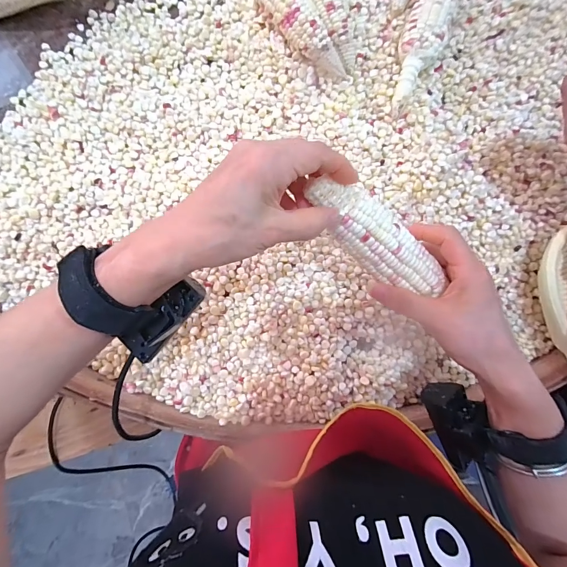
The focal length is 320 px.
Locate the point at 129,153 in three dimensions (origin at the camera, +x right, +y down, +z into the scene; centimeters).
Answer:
(-19.5, -16.3, 39.0)

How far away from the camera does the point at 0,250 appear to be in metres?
0.36

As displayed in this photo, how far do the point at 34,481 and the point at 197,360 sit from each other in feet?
3.39

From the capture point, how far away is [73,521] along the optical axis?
1.00m

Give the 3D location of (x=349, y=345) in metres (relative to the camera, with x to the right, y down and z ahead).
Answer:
(0.079, 0.074, 0.394)

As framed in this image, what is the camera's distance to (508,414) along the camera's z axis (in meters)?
0.25

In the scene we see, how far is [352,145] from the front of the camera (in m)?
0.38

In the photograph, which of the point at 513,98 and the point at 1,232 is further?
the point at 513,98

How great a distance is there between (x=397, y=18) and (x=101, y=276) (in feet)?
1.49

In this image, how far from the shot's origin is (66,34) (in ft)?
1.34

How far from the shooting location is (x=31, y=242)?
0.37m

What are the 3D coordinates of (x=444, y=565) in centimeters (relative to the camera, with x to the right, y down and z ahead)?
(8.0, 14.0, 16.9)

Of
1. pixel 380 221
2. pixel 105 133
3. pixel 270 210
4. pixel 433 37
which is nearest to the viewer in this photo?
pixel 270 210

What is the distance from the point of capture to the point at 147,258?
0.587ft

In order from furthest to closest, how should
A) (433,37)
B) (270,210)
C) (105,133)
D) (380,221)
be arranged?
(105,133), (433,37), (380,221), (270,210)

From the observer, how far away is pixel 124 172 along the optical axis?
15.08 inches

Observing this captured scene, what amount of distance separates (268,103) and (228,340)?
0.963 feet

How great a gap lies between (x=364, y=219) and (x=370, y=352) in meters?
0.22

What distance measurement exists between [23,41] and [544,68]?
2.181 ft

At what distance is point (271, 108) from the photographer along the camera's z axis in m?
0.39

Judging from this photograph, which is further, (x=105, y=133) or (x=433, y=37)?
(x=105, y=133)

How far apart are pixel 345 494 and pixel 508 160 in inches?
16.04

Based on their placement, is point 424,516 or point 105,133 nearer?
point 424,516
